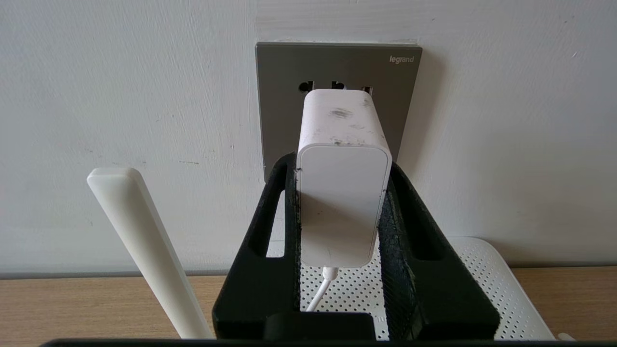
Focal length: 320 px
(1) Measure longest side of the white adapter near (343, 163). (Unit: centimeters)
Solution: 7
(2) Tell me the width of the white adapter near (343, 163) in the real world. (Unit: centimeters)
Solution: 3
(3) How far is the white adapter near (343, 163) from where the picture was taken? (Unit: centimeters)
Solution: 9
